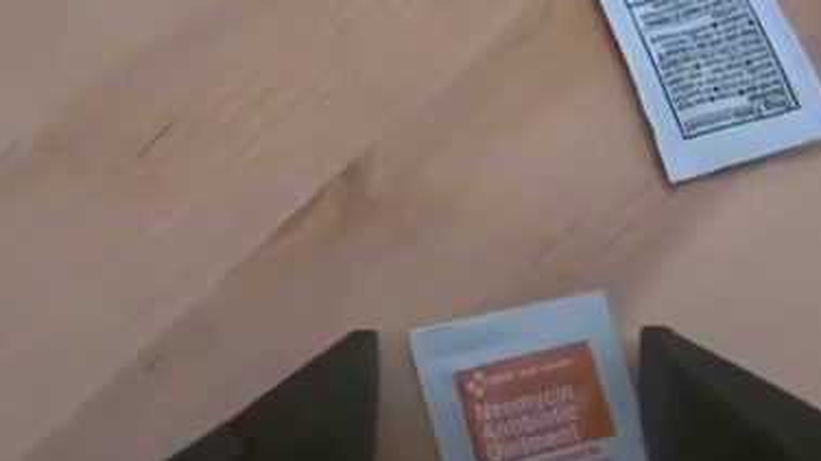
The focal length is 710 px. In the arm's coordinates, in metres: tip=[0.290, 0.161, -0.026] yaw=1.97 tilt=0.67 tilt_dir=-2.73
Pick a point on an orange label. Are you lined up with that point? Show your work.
Orange label: at (533, 405)
Where the gripper would land if lowered vertically: (513, 360)
Gap right in the picture ≈ 0.003 m
Gap up in the picture ≈ -0.007 m
Picture right, in the arm's axes = (cos(yaw), sin(yaw)) = (cos(1.97), sin(1.97)) = (-0.389, 0.921)
Picture up, in the arm's axes = (-sin(yaw), cos(yaw)) = (-0.921, -0.389)
Move = gap right × picture right + gap up × picture up = 0.003 × (-0.389, 0.921) + (-0.007) × (-0.921, -0.389) = (0.005, 0.005) m
Goal = tip + move = (0.290, 0.161) + (0.005, 0.005) = (0.295, 0.166) m
Distance to move = √(0.005² + 0.005²) = 0.007 m
Lined up (within 0.02 m)? 0.007 < 0.02, so yes
